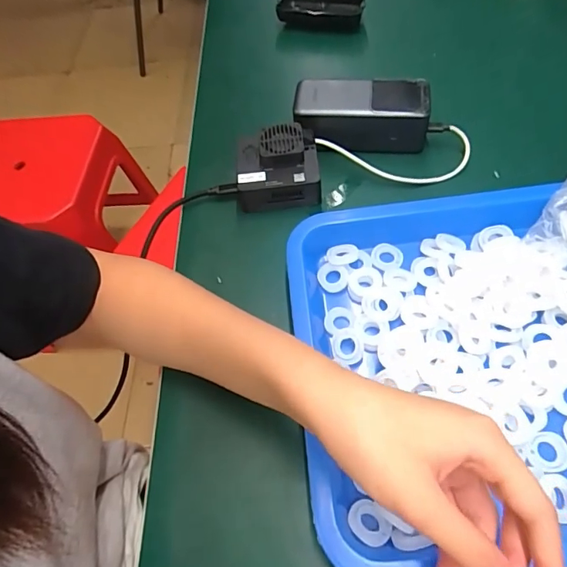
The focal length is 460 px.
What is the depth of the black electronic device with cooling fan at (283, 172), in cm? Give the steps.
Endpoints: (279, 124), (279, 207)
Real span ≈ 7.9 cm
Apparent span = 207 - 124 = 83 px
Distance from the camera = focal length × real span / apparent span = 460 × 7.9 / 83 = 43.8 cm
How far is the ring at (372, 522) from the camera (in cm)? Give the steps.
Endpoints: (349, 509), (390, 538)
Real span ≈ 3.1 cm
Apparent span = √((390 - 349)² + (538 - 509)²) = 50 px
Distance from the camera = focal length × real span / apparent span = 460 × 3.1 / 50 = 28.5 cm
